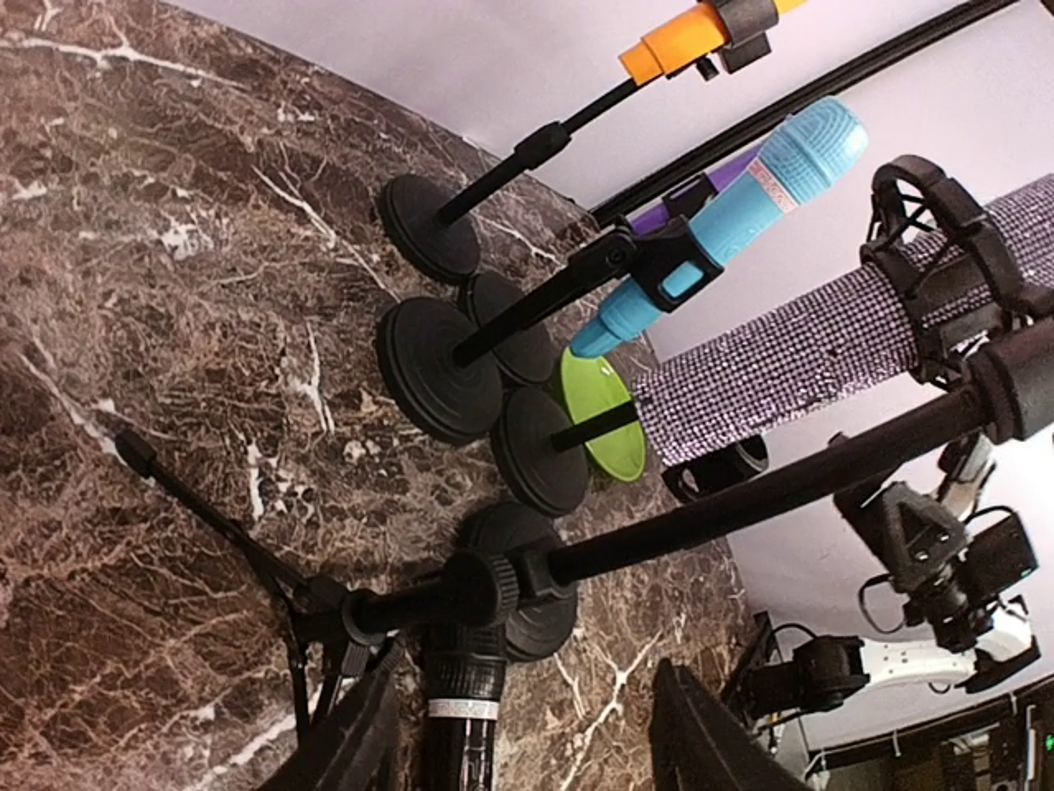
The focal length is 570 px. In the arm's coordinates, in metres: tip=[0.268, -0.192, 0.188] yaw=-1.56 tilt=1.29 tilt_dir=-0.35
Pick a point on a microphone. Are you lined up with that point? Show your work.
Microphone: pixel (820, 140)
Where the gripper would land if lowered vertically: (195, 715)
Offset right in the picture ≈ 0.108 m
Offset up in the picture ≈ 0.248 m
Picture right, in the arm's axes = (cos(yaw), sin(yaw)) = (cos(-1.56), sin(-1.56)) = (0.011, -1.000)
Picture up, in the arm's axes = (-sin(yaw), cos(yaw)) = (1.000, 0.011)
Move = offset right × picture right + offset up × picture up = 0.108 × (0.011, -1.000) + 0.248 × (1.000, 0.011) = (0.249, -0.105) m
Target = tip + move = (0.268, -0.192) + (0.249, -0.105) = (0.517, -0.297) m
Length of the move = √(0.249² + (-0.105)²) = 0.270 m
Lined up (within 0.02 m)? 0.270 ≥ 0.02, so no
